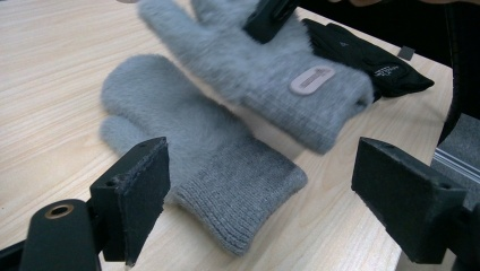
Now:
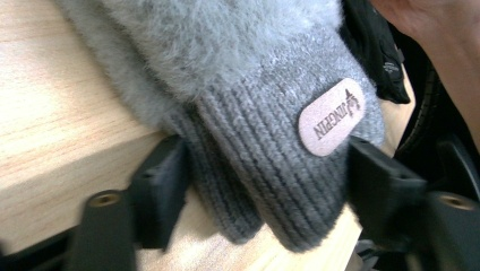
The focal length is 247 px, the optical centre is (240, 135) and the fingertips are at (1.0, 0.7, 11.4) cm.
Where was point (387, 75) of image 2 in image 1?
[387, 77]
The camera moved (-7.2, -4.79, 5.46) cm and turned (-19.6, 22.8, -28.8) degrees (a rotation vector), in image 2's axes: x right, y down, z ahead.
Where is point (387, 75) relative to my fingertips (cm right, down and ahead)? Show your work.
In image 1: (387, 77)
Lens distortion: small
Without the rotation = (387, 77) rotated by (19.6, -22.8, 28.8) degrees = (313, 51)
Disparity in x = 313 − 387 = -74 px
Pixels from centre = 313 − 240 = 73 px
Depth = (focal length × move right − pixels from centre × move ahead) ÷ disparity = (247 × (-7.2) − 73 × 5.46) ÷ (-74) = (-1778.4 − 398.58) ÷ (-74) = -2176.98 ÷ (-74) = 29.4 cm
Right of the camera ≈ 17.7 cm
Down from the camera ≈ -7.3 cm
From the fingertips = (right, down, depth) − fingertips = (17.7, -7.3, 29.4) − (1.0, 0.7, 11.4) = (16.7, -8.0, 18.0) cm
Would the fingertips close on that exact spot? no
